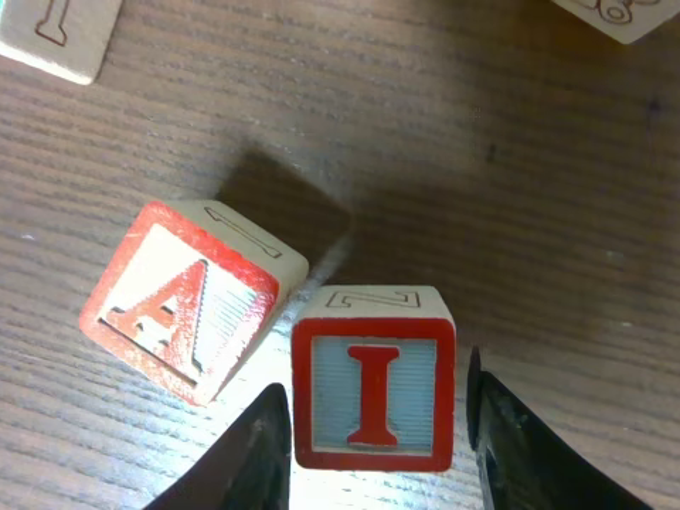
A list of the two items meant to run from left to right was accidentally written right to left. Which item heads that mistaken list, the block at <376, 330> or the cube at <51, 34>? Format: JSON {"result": "the block"}
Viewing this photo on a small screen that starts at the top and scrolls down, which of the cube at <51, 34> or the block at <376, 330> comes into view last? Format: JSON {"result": "the block"}
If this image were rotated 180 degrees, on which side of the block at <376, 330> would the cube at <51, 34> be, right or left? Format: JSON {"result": "right"}
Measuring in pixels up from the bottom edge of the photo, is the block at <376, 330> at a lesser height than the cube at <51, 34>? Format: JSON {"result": "yes"}
